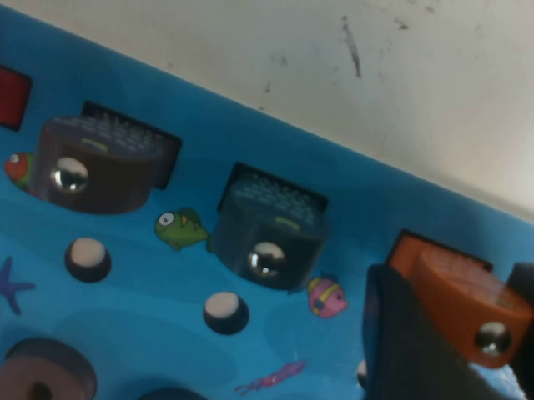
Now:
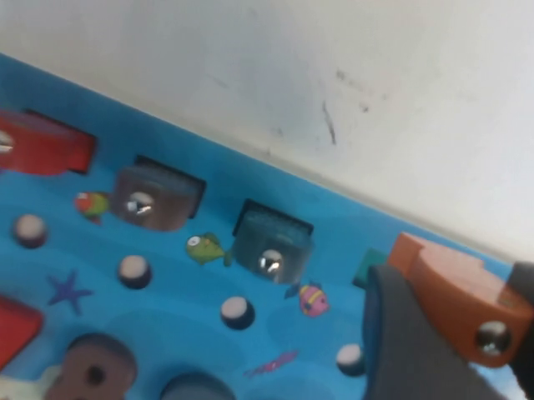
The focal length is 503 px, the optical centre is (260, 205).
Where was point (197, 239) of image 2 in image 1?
[170, 217]
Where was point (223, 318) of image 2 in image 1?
[207, 319]
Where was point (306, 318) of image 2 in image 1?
[317, 320]
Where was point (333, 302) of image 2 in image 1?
[353, 300]
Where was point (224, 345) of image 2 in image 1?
[208, 353]
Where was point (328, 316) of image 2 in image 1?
[346, 317]
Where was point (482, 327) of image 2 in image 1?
moved
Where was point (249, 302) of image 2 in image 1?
[241, 299]
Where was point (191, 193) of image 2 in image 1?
[156, 156]
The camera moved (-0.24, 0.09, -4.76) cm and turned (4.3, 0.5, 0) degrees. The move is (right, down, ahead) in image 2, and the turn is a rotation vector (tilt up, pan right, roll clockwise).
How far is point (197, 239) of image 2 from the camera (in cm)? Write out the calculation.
Same point in image 1: (170, 217)
Lens distortion: small
Without the rotation = (170, 217) rotated by (-4.3, -0.5, 0) degrees = (165, 255)
Shift in x = 165 - 197 = -32 px
Pixels from centre = 165 - 260 = -95 px
Depth = (focal length * move right - pixels from centre * move ahead) / shift = (503 * (-0.24) - (-95) * (-4.76)) / (-32) = (-120.72 - 452.2) / (-32) = -572.92 / (-32) = 17.9 cm
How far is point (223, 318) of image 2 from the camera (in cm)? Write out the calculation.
Same point in image 1: (207, 319)
Lens distortion: small
Without the rotation = (207, 319) rotated by (-4.3, -0.5, 0) degrees = (201, 360)
Shift in y = 360 - 318 = 42 px
Pixels from centre = 360 - 205 = 155 px
Depth = (focal length * move down - pixels from centre * move ahead) / shift = (503 * 0.09 - 155 * (-4.76)) / 42 = (45.27 - (-737.8)) / 42 = 783.07 / 42 = 18.6 cm
